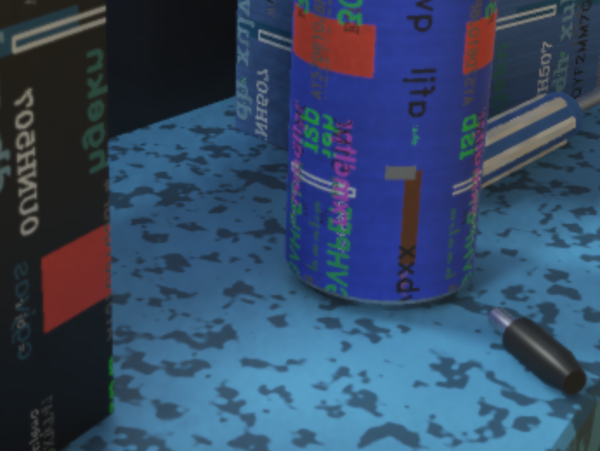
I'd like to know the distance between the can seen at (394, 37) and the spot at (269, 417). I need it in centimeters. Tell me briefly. Around 9.7 cm, point to point.
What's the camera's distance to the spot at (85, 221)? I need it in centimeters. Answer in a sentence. The spot at (85, 221) sits about 26.8 cm away.
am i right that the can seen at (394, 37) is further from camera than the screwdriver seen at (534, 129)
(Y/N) N
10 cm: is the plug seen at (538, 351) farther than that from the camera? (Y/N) Y
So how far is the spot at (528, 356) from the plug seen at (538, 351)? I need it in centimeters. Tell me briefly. Approximately 0.3 cm.
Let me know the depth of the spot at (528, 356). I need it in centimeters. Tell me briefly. Depth: 31.8 cm.
